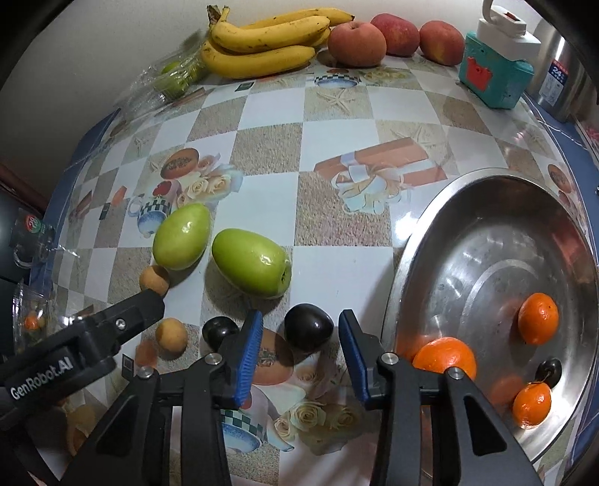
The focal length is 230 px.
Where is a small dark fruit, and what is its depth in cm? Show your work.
Position in the image: (309, 326)
Edge pixels: (289, 310), (323, 344)
Size in the image = √((323 - 289)² + (344 - 310)²) = 48 px
True size ≈ 2.7 cm
Depth = focal length × true size / size in the image = 230 × 2.7 / 48 = 12.9 cm
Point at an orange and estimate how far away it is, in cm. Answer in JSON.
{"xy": [444, 353], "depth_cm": 9.4}
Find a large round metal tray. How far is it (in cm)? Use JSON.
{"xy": [471, 225], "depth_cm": 12.8}
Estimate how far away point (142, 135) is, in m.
0.247
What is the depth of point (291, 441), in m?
0.117
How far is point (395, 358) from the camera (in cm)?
7.4
